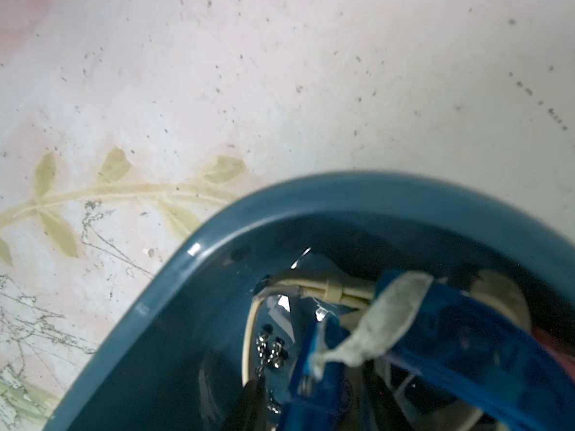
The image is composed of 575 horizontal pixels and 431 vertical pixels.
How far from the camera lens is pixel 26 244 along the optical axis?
0.615 ft

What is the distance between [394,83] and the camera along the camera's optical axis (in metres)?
0.103

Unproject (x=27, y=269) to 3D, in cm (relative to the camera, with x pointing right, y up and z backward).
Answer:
(-14.3, -2.8, -19.1)

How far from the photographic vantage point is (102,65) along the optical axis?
0.144 meters

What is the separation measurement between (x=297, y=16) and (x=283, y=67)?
0.052ft

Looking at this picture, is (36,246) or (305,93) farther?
(36,246)

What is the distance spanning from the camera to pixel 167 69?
133mm

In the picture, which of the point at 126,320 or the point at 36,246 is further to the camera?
the point at 36,246

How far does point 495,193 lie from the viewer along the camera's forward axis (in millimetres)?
99

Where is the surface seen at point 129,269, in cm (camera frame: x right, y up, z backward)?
(-7.6, -2.4, -16.4)

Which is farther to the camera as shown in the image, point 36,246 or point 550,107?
point 36,246

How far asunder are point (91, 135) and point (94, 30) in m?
0.041

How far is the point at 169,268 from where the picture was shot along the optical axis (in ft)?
0.213

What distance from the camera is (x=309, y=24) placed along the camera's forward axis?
0.109 m

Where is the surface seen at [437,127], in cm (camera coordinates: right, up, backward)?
(4.8, 2.6, -10.1)

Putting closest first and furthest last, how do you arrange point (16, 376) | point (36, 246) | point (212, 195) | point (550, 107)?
point (550, 107) → point (212, 195) → point (36, 246) → point (16, 376)

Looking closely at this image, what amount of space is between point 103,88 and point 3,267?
126mm

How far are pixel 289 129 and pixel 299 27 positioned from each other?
32 mm

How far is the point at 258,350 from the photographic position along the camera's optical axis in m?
0.134

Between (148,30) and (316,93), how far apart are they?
0.242ft

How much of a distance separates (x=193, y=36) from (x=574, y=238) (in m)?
0.144

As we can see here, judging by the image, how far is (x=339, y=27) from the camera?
106 mm

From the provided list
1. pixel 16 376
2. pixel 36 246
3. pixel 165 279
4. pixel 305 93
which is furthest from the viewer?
pixel 16 376
